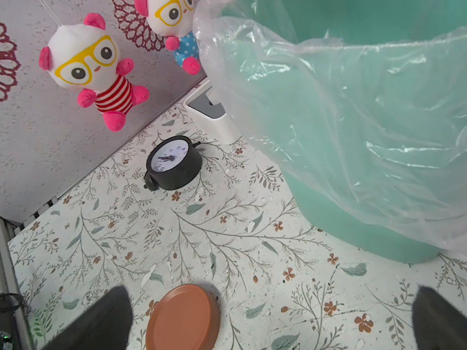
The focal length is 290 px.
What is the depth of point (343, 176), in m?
0.20
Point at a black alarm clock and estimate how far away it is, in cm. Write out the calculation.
Pixel: (173, 161)
Edge pixels: (146, 163), (202, 162)
Size in pixels = sqrt((202 - 146)^2 + (163 - 162)^2) = 56 px
Real size ≈ 9.7 cm
Depth = focal length * real size / size in pixels = 290 * 9.7 / 56 = 50.2 cm
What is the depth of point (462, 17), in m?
0.28
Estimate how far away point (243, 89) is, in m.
0.19
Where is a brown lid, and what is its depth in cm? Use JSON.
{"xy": [182, 330], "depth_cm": 32.2}
